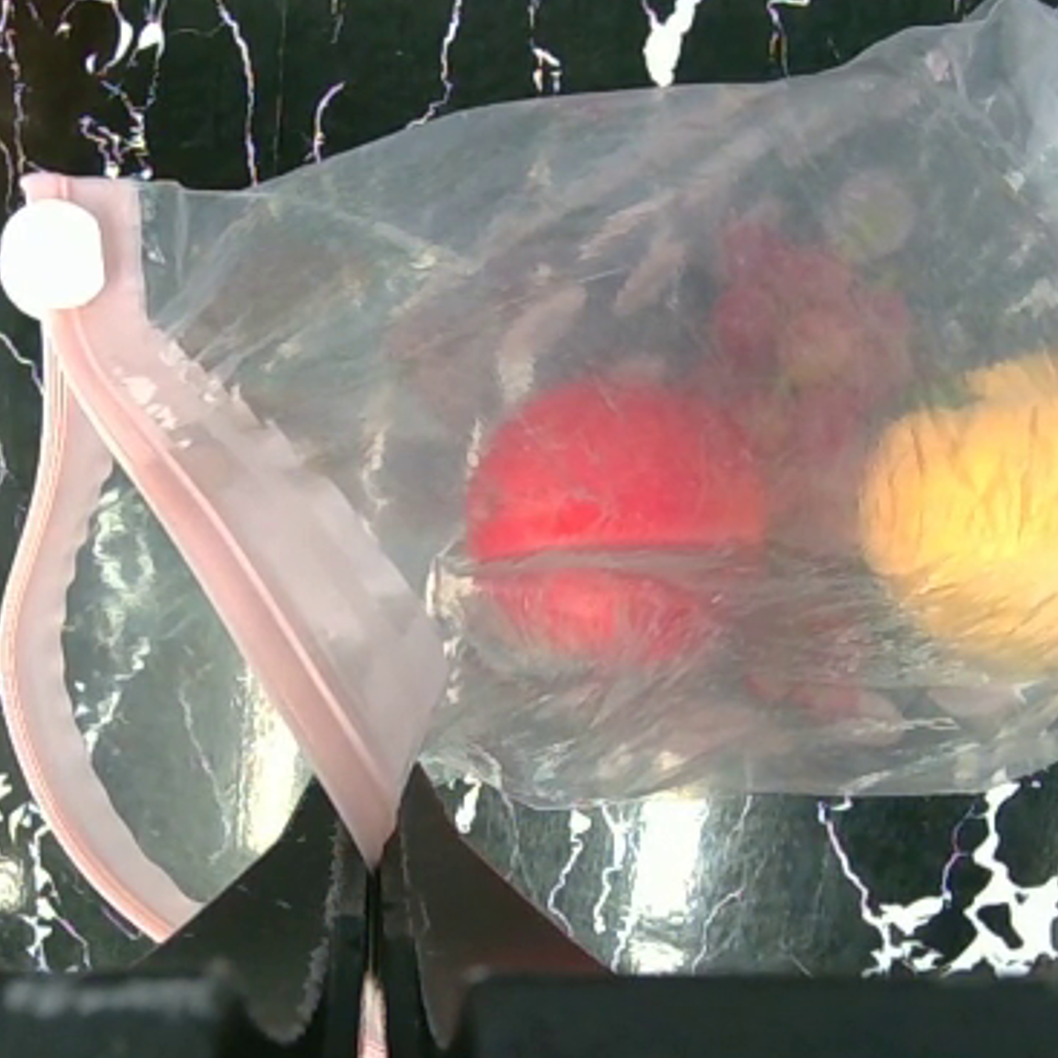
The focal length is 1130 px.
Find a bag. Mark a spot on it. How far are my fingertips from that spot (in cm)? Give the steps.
Where the fingertips would meet: at (372, 773), depth ~ 14.9 cm
Bag: at (794, 433), depth ~ 34.1 cm
Forward = object depth - fingertip depth = 34.1 - 14.9 = 19.2 cm
Right of the fingertips ~ 12.5 cm
Down from the fingertips ~ -7.8 cm
Total distance = sqrt(forward**2 + right**2 + down**2) = sqrt(19.2**2 + 12.5**2 + (-7.8)**2) = 24.2 cm
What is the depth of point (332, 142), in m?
0.378
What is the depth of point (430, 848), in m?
0.107
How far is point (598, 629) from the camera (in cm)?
35.2
